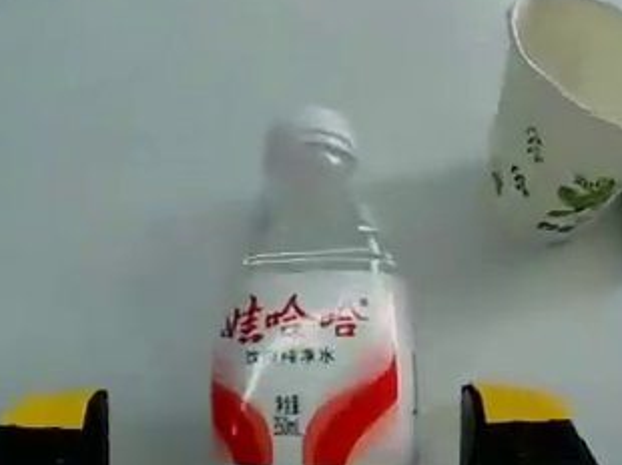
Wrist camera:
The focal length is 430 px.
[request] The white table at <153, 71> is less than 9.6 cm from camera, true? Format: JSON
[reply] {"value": false}
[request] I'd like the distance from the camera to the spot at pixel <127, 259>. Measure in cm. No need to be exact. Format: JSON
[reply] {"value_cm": 17}
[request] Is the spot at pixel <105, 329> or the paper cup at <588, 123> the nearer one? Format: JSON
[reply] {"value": "paper cup at <588, 123>"}
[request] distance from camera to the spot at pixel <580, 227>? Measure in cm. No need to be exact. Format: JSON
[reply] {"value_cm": 14}
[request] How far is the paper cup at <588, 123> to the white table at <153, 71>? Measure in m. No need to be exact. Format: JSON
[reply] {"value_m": 0.22}
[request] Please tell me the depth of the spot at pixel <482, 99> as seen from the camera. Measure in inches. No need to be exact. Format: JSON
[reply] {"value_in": 8}
